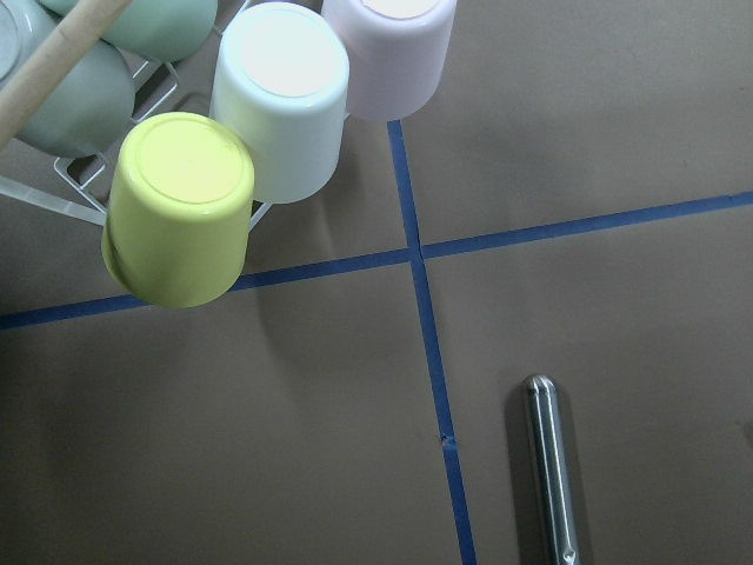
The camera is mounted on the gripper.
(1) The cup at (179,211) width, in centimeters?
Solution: 6.1cm
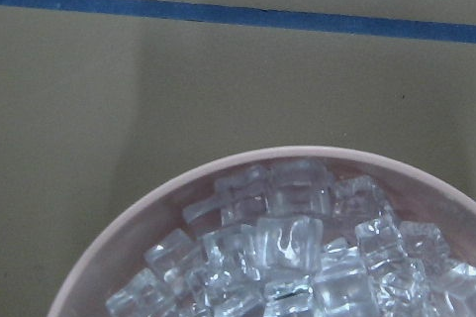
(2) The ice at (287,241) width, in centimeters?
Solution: 2.8cm
